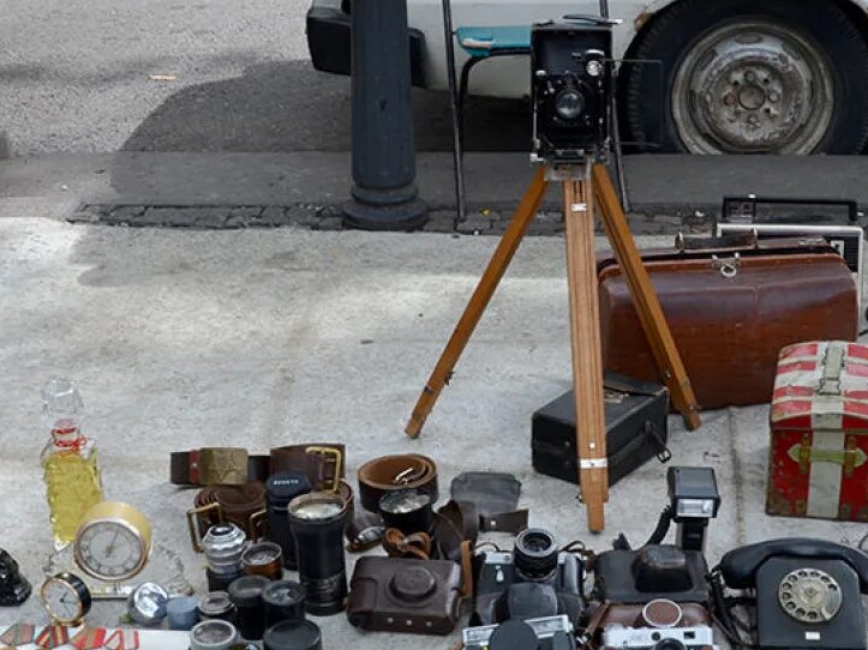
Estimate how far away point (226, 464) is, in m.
5.301
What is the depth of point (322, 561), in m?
4.809
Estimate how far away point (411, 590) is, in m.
4.781
